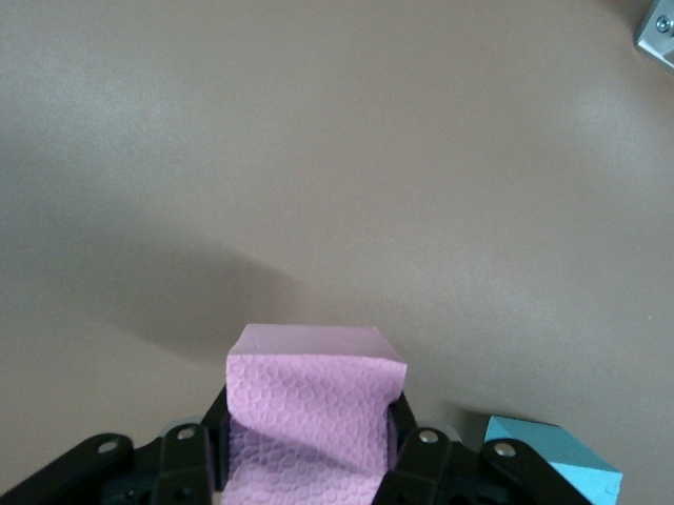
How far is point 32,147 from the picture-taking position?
257mm

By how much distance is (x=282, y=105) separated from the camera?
0.887 ft

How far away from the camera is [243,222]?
0.273 meters

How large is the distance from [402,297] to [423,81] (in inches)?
5.89

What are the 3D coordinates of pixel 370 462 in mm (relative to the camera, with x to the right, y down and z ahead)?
(9, 64, 127)

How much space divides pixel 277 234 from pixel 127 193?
3.94 inches

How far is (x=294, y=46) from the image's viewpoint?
269 millimetres

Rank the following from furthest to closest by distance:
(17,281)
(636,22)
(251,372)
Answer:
(636,22)
(17,281)
(251,372)

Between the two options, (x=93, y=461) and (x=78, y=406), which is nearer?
(x=93, y=461)

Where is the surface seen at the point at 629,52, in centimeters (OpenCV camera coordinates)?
(20.8, -14.8, 29.2)

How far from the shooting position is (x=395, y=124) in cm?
27.9

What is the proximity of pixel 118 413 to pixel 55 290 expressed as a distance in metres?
0.092

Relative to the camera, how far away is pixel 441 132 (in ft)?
0.926

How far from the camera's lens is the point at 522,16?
0.927ft

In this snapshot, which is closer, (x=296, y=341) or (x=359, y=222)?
(x=296, y=341)

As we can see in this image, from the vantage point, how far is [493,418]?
0.295 m

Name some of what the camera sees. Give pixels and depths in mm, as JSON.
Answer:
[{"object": "pink block", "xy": [311, 416], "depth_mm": 125}]

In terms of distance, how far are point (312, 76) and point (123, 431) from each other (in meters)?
0.271
